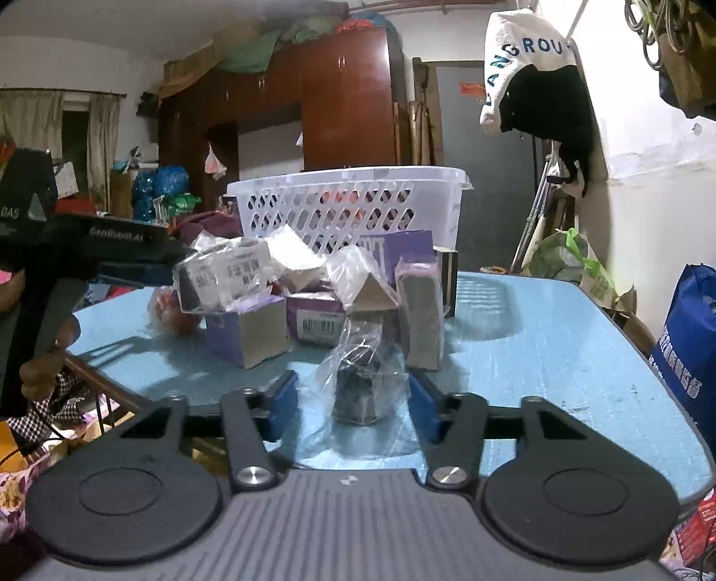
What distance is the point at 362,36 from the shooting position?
212.5cm

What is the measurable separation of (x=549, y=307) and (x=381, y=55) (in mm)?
2668

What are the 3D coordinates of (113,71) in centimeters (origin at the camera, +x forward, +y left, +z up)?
(247.1, 290.5, 270.4)

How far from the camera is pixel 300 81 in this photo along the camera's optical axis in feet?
7.897

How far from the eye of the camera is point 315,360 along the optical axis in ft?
0.681

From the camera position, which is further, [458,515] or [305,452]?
[305,452]

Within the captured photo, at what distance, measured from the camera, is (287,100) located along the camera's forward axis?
2.500m

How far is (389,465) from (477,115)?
114.52 inches

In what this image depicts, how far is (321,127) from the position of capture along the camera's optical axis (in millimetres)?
2485

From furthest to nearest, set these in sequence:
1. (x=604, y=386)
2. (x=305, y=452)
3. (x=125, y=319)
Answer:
(x=125, y=319), (x=604, y=386), (x=305, y=452)

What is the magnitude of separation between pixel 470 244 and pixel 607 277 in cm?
194.3

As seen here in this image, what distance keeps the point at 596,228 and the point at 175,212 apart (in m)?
3.322

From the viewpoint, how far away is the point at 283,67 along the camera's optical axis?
7.915 feet

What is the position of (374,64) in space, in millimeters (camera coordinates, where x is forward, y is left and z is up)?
(2183, -148, 1851)

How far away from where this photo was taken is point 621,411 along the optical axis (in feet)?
0.427

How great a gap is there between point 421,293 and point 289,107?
300.1 centimetres

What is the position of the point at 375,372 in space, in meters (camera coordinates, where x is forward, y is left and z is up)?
(0.125, -0.008, -0.029)

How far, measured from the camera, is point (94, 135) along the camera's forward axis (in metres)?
2.558

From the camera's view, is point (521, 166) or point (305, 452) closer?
point (305, 452)

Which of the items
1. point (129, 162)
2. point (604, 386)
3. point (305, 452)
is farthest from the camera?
point (129, 162)

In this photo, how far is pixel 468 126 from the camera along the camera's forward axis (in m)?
2.402

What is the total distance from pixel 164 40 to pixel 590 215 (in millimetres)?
4526

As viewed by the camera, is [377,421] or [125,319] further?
[125,319]
